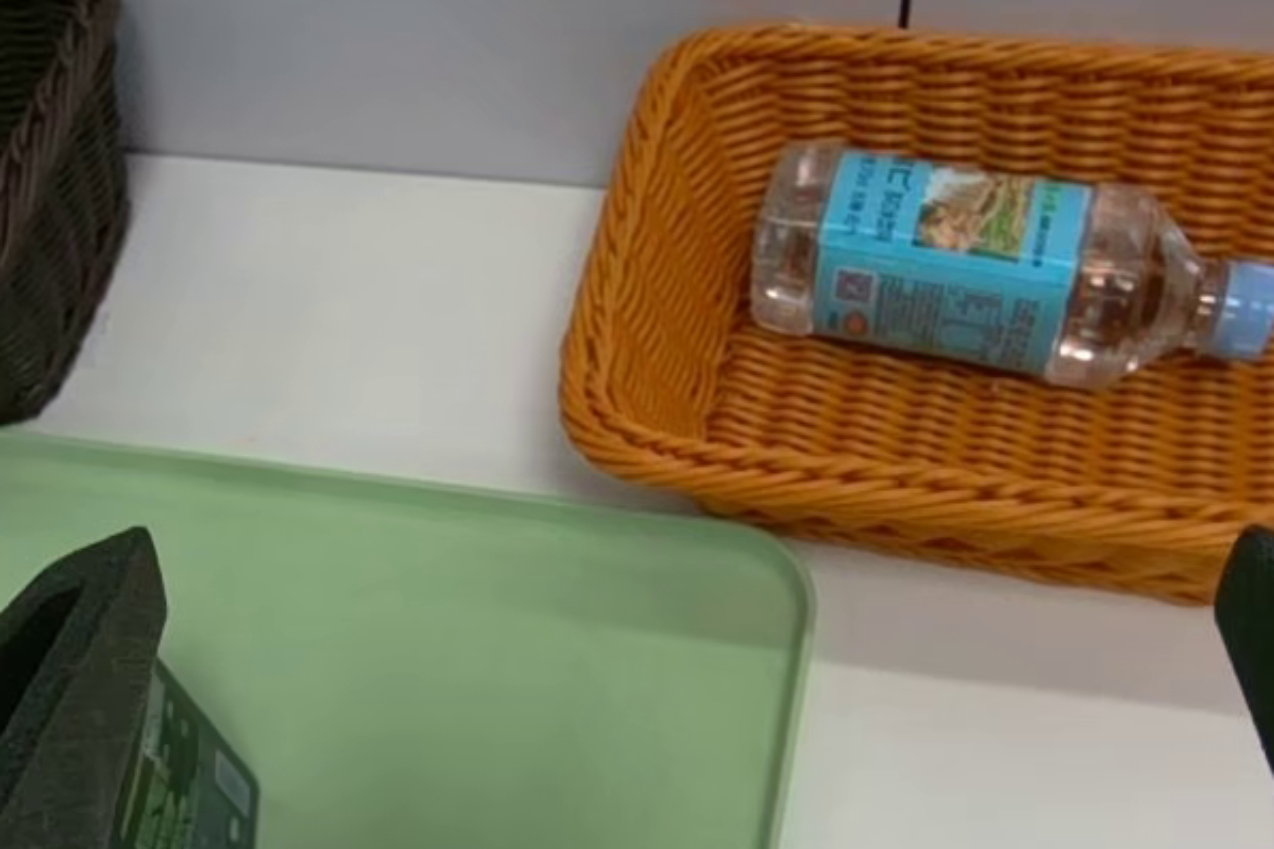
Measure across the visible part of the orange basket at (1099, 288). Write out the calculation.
Actual span ≈ 18.7 cm
Endpoints: (1081, 583), (1115, 45)
Apparent span = √((1115 - 1081)² + (583 - 45)²) = 539 px
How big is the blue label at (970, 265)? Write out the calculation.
Actual span ≈ 8.3 cm
Endpoints: (820, 240), (1071, 282)
Apparent span = √((1071 - 820)² + (282 - 240)²) = 254 px
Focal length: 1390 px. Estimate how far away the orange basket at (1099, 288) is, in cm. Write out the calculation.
Distance from the camera = focal length · actual span / apparent span = 1390 · 18.7 / 539 = 48.2 cm
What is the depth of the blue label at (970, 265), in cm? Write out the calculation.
Distance from the camera = focal length · actual span / apparent span = 1390 · 8.3 / 254 = 45.4 cm
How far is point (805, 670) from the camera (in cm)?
46.0
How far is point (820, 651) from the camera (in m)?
0.471
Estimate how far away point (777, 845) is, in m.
0.434
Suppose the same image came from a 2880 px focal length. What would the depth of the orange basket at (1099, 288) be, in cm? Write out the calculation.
Distance from the camera = focal length · actual span / apparent span = 2880 · 18.7 / 539 = 99.9 cm
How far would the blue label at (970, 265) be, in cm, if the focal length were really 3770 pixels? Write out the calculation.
Distance from the camera = focal length · actual span / apparent span = 3770 · 8.3 / 254 = 123.2 cm
